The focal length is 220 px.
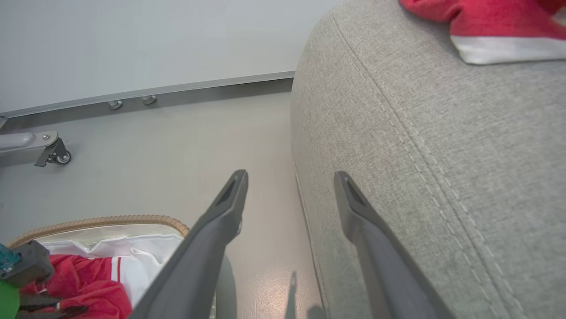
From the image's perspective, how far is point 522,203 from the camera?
0.278 ft

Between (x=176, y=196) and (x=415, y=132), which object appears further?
(x=176, y=196)

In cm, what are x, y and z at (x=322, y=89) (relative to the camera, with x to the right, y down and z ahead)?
(3.7, -6.4, 19.7)

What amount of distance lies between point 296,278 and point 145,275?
9.53 inches

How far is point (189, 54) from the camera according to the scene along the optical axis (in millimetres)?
506

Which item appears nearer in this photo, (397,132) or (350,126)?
(397,132)

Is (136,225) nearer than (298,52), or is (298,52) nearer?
(136,225)

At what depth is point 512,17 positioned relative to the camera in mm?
108

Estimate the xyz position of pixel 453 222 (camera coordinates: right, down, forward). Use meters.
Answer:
(0.078, 0.028, 0.096)

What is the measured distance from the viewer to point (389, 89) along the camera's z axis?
14.1 centimetres

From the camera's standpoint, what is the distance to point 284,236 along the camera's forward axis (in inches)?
16.15

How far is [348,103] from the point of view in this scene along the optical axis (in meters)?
0.164

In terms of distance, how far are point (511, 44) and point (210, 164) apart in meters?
0.504

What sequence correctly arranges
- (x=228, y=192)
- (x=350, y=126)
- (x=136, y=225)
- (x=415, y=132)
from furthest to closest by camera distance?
1. (x=136, y=225)
2. (x=350, y=126)
3. (x=415, y=132)
4. (x=228, y=192)

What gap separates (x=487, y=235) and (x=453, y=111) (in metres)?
0.065

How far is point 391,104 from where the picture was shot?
13.6 cm

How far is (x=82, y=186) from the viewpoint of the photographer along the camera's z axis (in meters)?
0.495

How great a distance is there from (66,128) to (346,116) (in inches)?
32.28

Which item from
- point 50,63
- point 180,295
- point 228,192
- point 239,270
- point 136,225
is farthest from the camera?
point 50,63

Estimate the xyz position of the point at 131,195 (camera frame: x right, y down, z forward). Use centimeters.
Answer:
(-33.7, 8.0, 47.6)

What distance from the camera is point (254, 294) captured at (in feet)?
1.180

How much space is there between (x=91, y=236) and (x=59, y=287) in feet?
0.228

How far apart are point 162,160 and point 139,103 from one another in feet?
0.863
